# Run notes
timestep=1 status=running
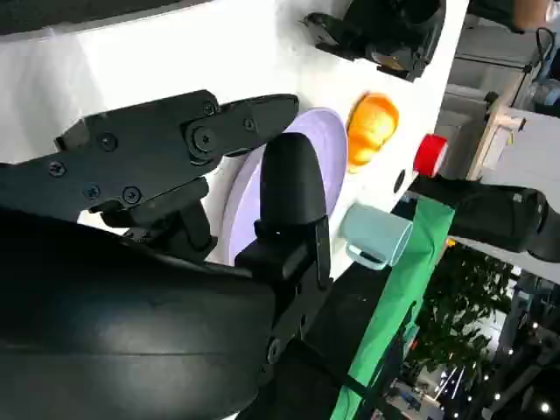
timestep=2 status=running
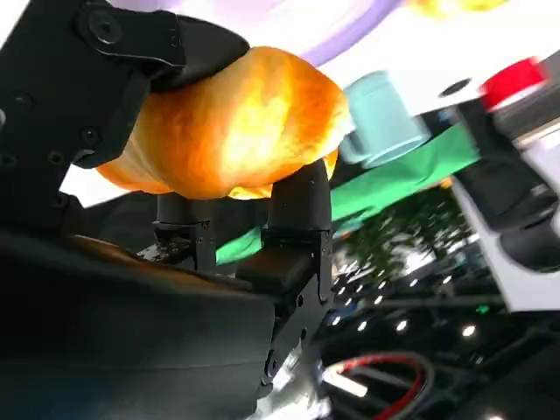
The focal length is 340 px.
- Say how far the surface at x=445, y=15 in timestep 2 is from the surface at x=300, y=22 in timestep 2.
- about 11.8 cm
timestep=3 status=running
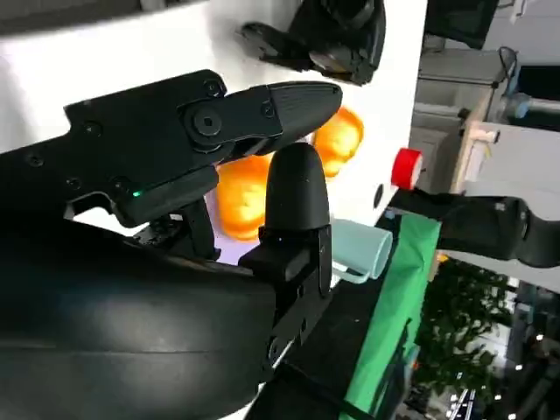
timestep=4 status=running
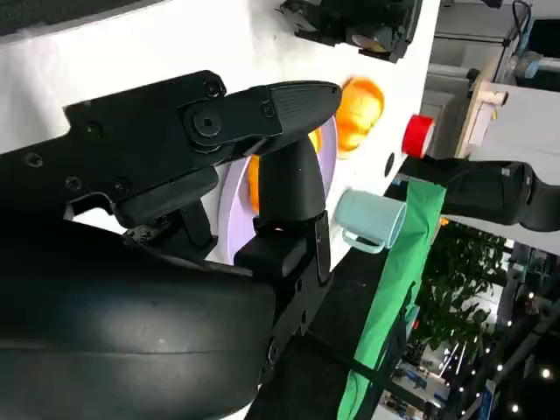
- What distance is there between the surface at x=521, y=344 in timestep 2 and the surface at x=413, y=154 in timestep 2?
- about 384.3 cm
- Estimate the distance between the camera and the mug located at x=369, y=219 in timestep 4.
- about 53.7 cm
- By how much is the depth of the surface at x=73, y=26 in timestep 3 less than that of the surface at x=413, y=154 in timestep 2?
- 80.9 cm
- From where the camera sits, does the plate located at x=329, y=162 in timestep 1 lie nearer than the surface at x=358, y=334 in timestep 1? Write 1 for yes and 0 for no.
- 1
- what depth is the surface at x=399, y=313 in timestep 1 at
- about 101.9 cm
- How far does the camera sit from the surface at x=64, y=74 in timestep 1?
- about 15.4 cm
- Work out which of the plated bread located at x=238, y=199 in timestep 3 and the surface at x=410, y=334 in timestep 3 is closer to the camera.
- the plated bread located at x=238, y=199 in timestep 3
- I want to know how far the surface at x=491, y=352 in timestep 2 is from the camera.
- about 382.8 cm
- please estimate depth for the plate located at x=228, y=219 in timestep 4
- about 26.8 cm
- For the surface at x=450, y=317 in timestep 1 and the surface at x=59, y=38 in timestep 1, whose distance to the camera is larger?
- the surface at x=450, y=317 in timestep 1
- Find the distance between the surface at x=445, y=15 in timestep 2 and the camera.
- about 27.2 cm
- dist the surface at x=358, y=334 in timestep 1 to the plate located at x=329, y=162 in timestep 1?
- about 65.6 cm
